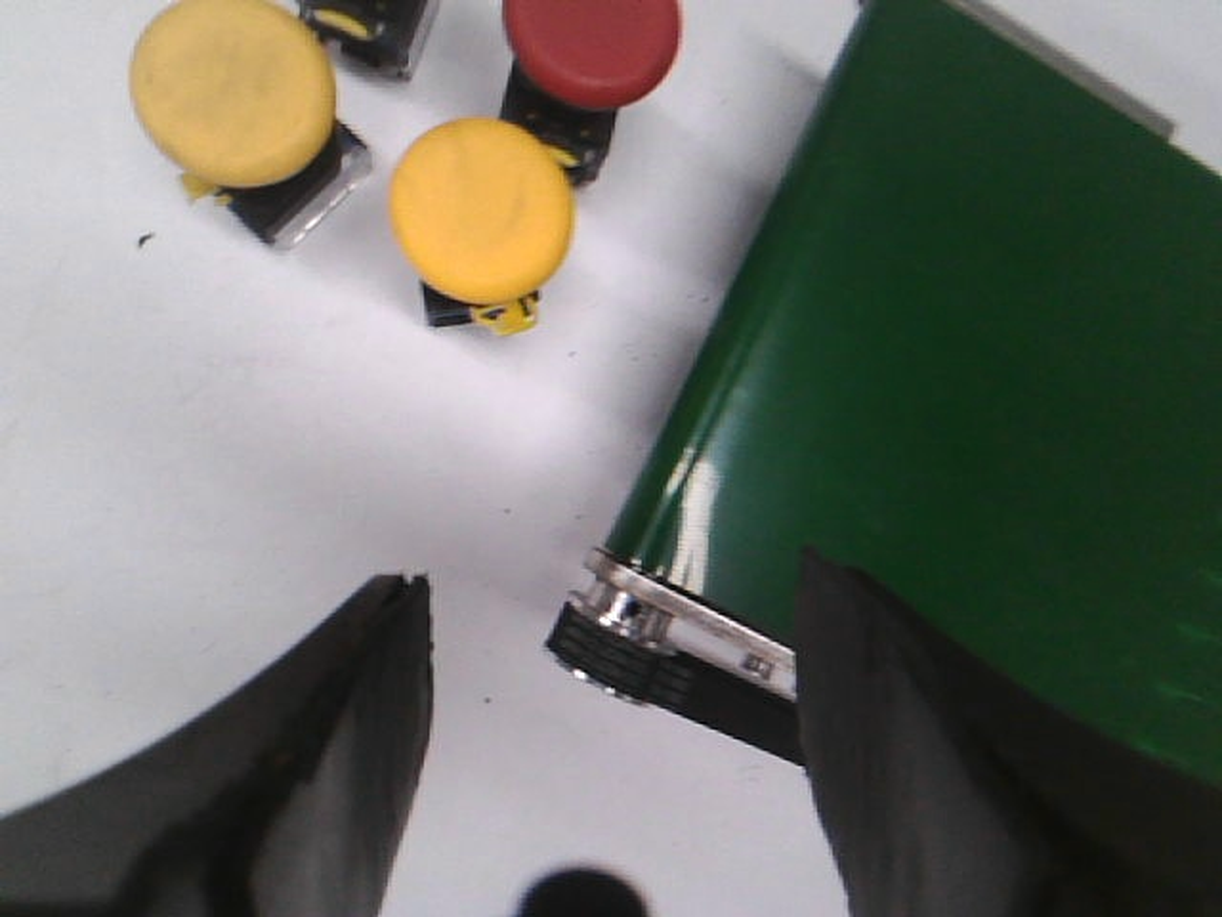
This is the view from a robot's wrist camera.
The yellow button at (482, 195) has a width of 0.037 m.
The depth of the red button at (592, 52) is 0.197 m.
